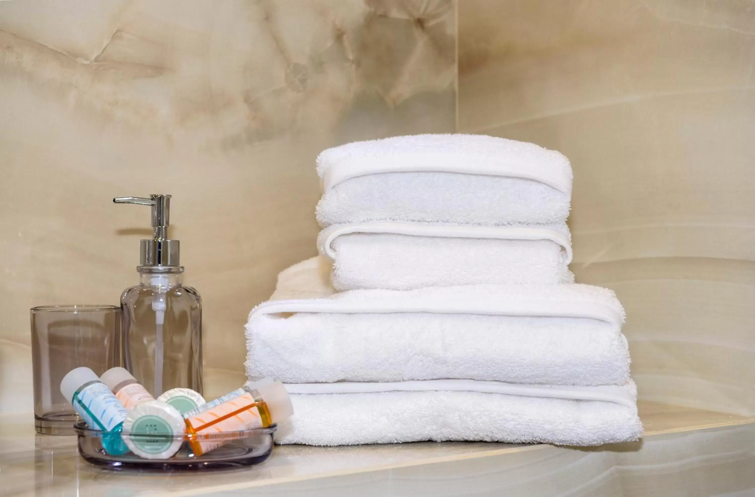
Q: Check the length of the orange-labeled toiletry bottle at column 237, row 414. (in cm)
A: 7.2
Q: how wide the glass tumbler is? (in cm)
A: 7.2
Q: What's the real length of the glass soap dish, longest dimension? (in cm)
A: 12.5
Q: how long is the folded white towel at column 436, row 333 actually, not in the image
(in cm)
A: 26.4
Q: How wide is the orange-labeled toiletry bottle at column 237, row 414 where the fingers would close on it? (in cm)
A: 2.6
